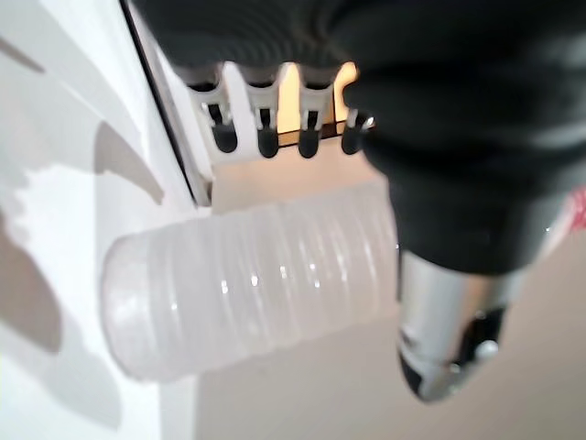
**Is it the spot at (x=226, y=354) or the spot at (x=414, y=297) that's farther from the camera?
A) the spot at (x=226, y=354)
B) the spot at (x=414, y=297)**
A

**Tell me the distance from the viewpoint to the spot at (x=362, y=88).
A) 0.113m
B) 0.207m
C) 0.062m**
C

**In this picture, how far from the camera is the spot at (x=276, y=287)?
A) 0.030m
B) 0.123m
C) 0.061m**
B

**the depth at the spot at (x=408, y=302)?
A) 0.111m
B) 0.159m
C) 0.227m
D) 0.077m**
D

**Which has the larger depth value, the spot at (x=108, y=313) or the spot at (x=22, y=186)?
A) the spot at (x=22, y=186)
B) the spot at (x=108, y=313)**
B

